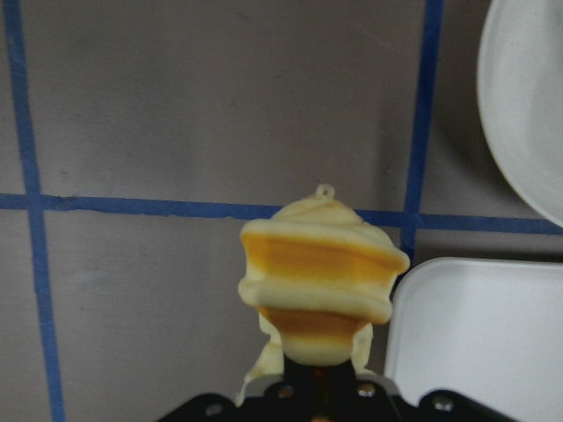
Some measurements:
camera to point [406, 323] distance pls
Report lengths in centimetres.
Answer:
27cm
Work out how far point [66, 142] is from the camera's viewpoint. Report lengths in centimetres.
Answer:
25cm
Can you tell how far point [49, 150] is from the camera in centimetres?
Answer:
25cm
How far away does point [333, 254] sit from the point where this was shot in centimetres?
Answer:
13cm
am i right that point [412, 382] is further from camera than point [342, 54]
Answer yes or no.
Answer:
yes
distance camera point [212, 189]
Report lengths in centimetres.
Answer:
25cm
